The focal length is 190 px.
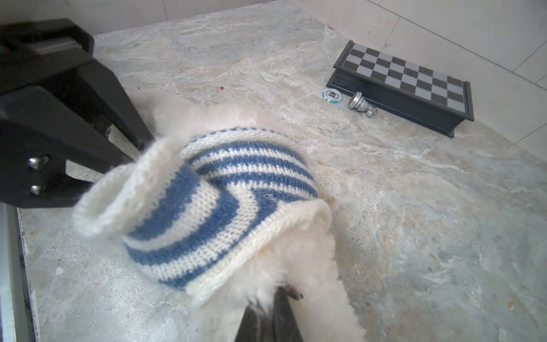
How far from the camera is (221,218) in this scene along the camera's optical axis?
0.263ft

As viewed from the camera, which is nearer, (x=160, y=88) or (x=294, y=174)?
(x=294, y=174)

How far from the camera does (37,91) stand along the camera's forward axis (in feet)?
0.263

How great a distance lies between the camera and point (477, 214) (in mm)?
276

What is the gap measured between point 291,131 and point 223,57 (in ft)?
0.794

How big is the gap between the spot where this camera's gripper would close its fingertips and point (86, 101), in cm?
13.4

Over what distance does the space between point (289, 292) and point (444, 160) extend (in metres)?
0.386

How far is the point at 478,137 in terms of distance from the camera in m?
0.361

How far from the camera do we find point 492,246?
25.3cm

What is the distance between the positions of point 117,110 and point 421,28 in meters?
0.599

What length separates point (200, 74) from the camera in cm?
38.3

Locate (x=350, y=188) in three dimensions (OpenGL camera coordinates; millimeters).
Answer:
(125, -6, -278)

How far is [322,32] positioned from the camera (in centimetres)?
52.5

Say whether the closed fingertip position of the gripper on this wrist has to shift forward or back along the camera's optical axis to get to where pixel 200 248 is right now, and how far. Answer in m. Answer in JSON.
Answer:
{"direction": "back", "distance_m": 0.018}

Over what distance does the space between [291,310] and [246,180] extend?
0.054 m

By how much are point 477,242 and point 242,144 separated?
34.3 cm

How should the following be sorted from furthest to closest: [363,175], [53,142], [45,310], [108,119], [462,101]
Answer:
[462,101] → [363,175] → [45,310] → [108,119] → [53,142]

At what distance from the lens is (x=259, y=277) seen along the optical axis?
0.256 feet

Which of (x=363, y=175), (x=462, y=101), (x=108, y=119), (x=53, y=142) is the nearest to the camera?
(x=53, y=142)

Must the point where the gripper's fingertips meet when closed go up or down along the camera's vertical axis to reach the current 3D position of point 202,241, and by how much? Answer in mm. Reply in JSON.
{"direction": "up", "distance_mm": 29}

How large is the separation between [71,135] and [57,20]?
76 mm

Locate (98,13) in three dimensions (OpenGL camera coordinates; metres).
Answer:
(-0.387, 0.376, -0.453)

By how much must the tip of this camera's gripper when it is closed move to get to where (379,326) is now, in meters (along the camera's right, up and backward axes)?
(0.121, -0.086, -0.103)

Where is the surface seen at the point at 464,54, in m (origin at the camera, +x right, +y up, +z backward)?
(0.403, 0.244, -0.388)

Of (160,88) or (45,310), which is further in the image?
(160,88)

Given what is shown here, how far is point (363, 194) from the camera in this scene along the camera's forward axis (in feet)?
0.901
